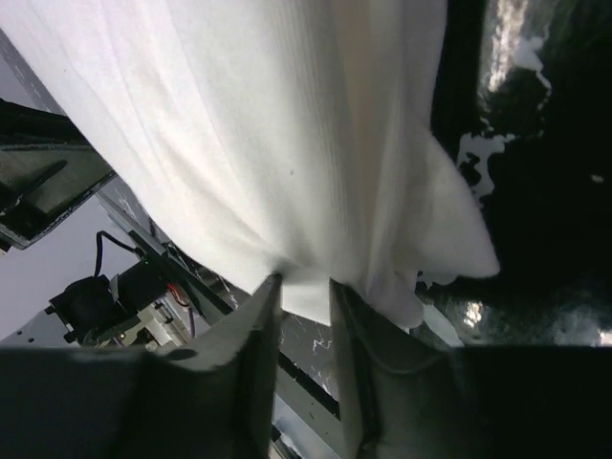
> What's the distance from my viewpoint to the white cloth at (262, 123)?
~9.5 centimeters
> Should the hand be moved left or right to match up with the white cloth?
Left
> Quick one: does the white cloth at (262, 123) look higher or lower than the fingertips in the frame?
Higher
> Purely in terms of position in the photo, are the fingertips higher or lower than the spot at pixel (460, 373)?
Higher
